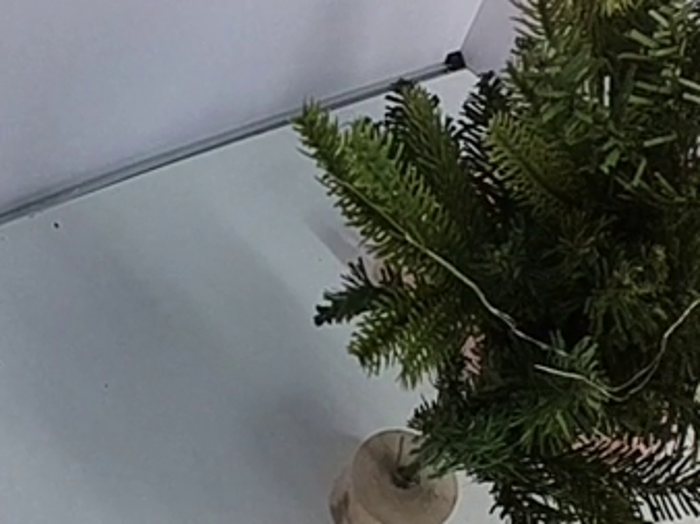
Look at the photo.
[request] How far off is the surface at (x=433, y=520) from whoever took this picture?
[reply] 42.9 centimetres.
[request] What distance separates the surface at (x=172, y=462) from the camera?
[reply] 44.7 centimetres.
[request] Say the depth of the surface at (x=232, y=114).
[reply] 70.9 centimetres.
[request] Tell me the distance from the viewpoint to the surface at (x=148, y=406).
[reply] 46.9 centimetres.
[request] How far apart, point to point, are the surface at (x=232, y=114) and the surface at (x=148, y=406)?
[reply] 34.9 centimetres.
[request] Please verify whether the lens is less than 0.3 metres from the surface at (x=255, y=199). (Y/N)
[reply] N.
